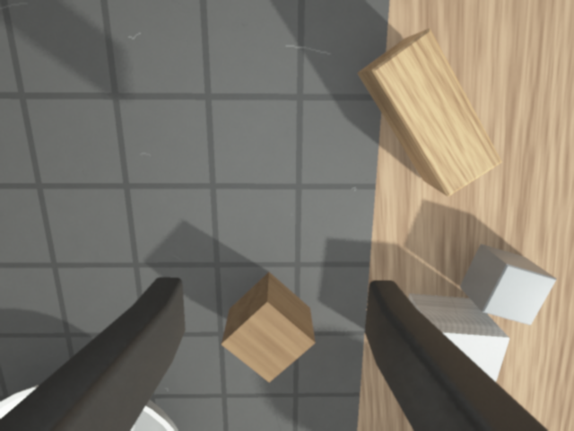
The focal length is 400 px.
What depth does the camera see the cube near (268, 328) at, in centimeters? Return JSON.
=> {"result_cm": 19}
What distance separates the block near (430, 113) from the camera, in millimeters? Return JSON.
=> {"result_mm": 162}
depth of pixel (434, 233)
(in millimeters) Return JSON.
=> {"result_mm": 214}
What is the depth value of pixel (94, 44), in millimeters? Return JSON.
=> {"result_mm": 182}
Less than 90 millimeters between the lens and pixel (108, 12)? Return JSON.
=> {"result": false}
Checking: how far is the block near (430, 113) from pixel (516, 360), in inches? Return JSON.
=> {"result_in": 7}
